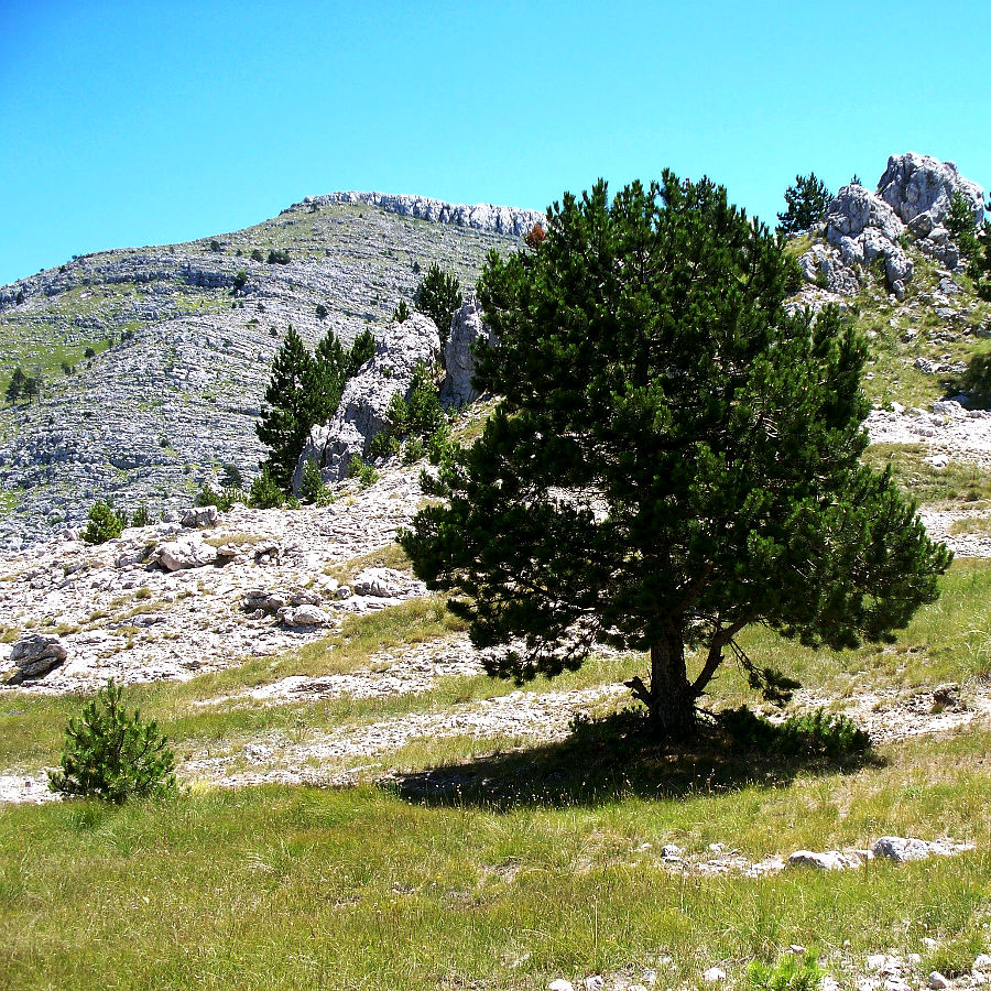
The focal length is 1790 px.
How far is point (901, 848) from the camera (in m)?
10.633
